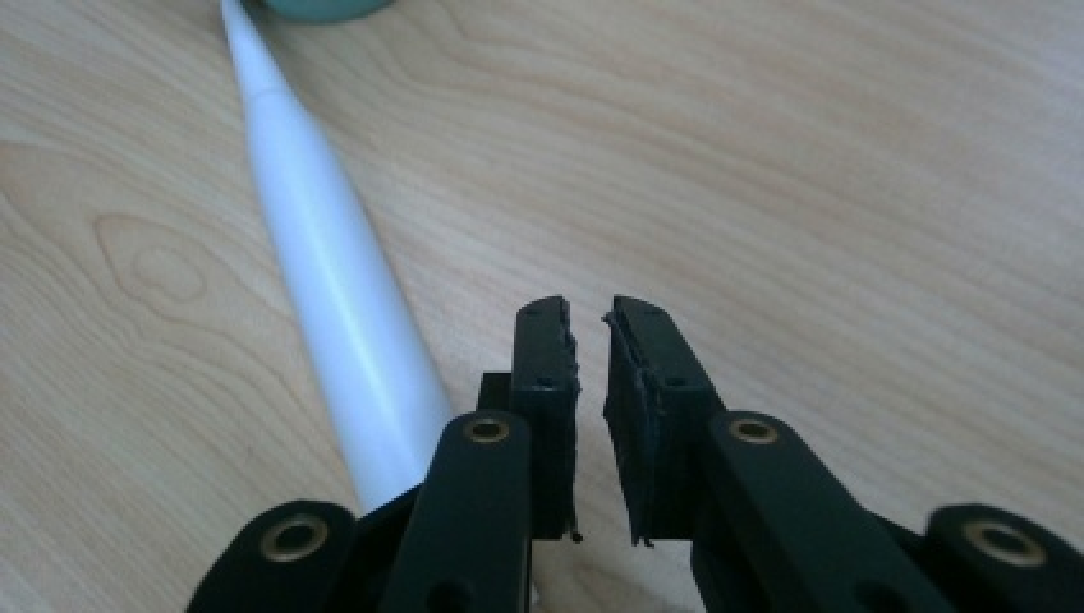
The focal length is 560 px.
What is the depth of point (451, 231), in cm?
15.7
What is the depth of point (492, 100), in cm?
17.7
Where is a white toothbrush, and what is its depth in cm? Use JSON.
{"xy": [323, 272], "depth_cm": 13.5}
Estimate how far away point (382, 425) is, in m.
0.12
